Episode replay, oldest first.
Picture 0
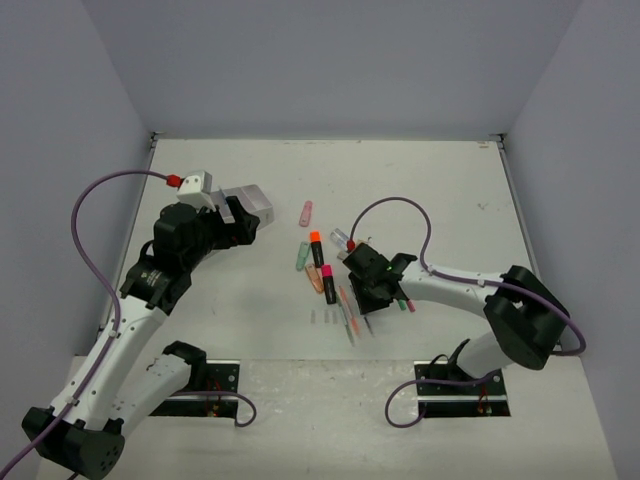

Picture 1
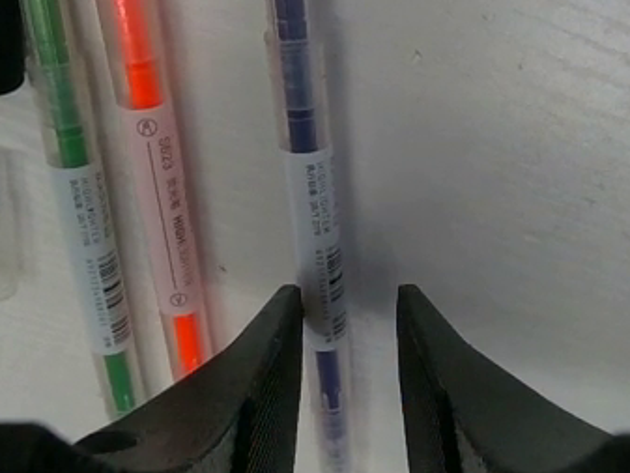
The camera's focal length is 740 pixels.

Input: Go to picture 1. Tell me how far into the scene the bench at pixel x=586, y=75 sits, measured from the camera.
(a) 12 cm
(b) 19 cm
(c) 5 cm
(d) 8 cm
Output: (a)
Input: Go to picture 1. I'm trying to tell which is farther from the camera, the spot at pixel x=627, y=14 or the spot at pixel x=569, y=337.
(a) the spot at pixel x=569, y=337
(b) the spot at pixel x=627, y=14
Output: (a)
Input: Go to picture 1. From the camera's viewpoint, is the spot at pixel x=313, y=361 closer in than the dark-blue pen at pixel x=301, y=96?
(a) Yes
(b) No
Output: (b)
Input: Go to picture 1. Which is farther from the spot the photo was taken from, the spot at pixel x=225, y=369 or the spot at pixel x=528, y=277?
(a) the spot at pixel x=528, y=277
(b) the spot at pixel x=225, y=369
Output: (a)
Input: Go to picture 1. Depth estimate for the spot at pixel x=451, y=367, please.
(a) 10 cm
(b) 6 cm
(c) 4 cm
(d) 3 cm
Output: (a)
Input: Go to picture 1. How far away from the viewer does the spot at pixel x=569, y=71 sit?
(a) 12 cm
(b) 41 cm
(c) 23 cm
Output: (a)
